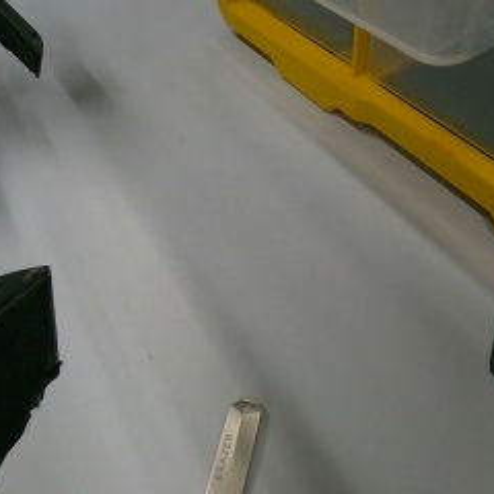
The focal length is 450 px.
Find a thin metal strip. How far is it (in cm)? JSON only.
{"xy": [235, 443], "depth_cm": 16.0}
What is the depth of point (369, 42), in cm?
22.1
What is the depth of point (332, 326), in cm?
18.3
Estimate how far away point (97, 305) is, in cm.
20.6
